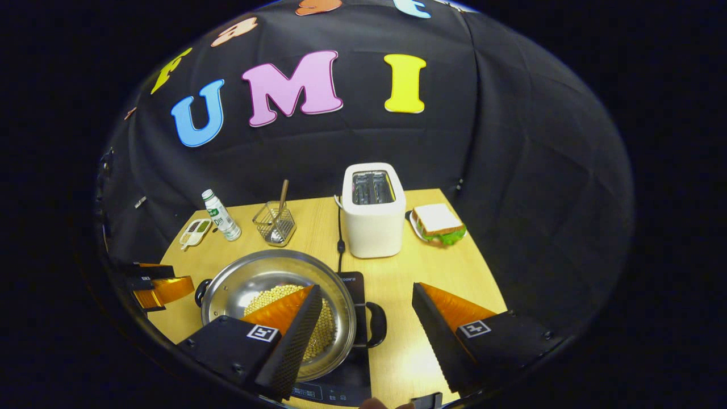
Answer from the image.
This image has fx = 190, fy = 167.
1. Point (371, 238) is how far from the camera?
37.4 centimetres.
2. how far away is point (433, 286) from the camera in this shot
34.3 centimetres.
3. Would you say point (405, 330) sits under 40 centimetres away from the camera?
Yes.
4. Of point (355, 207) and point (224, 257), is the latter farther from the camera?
Yes.
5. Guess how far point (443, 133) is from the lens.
69.3 centimetres.
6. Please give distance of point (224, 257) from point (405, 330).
55.8 centimetres.
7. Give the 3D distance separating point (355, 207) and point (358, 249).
12.3 centimetres.
